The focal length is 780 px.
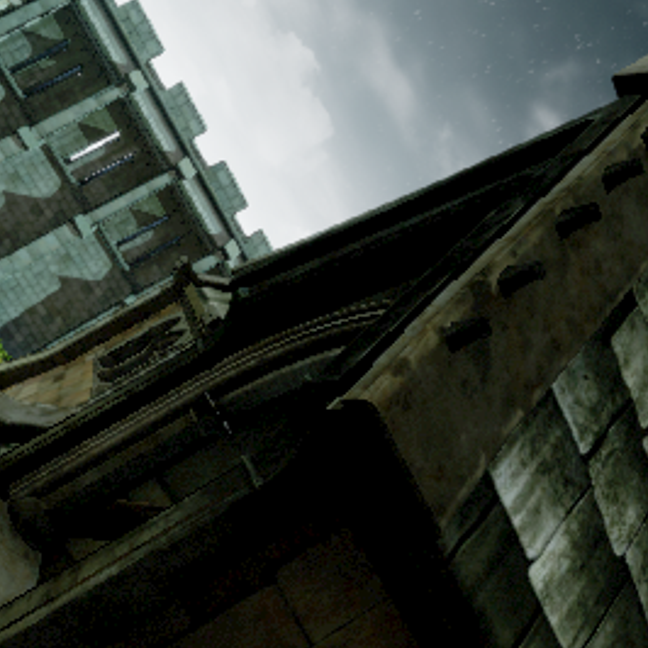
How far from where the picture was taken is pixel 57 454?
5732mm

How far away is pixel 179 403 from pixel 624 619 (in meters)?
3.26

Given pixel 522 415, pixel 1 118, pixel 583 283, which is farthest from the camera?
pixel 1 118

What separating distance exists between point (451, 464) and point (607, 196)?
77.9 inches

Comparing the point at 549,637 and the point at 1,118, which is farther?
the point at 1,118

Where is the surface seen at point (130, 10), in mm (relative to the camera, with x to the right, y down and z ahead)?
(-8074, -13069, 32217)

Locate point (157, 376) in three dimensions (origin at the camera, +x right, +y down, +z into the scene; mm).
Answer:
(-1246, 387, 5816)

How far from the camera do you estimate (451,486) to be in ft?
11.7

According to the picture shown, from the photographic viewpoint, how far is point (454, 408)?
11.9ft

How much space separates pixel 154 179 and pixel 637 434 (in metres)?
27.5

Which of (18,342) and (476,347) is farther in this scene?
(18,342)

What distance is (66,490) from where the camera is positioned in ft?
18.4

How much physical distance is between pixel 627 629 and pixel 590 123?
3.19m

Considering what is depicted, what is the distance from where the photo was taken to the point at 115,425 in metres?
5.79

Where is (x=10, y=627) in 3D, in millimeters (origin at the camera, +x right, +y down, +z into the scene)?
(-1429, 1382, 3568)

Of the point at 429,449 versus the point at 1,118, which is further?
the point at 1,118

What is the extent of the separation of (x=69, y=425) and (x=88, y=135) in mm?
26171

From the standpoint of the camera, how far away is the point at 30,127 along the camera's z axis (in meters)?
28.7

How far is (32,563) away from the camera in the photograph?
5.41 meters

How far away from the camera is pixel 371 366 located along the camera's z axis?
3.54m

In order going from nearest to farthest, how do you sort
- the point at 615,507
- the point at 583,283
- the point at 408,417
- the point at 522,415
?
the point at 408,417 → the point at 522,415 → the point at 583,283 → the point at 615,507

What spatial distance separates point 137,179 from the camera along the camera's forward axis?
3048 centimetres

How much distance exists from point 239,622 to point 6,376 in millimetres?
12816
